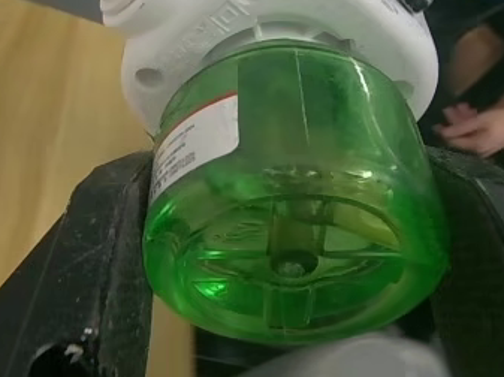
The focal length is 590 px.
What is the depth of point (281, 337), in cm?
9.0
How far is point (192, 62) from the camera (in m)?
0.11
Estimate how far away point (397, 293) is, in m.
0.08
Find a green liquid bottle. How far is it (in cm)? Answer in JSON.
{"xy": [295, 226], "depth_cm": 7.7}
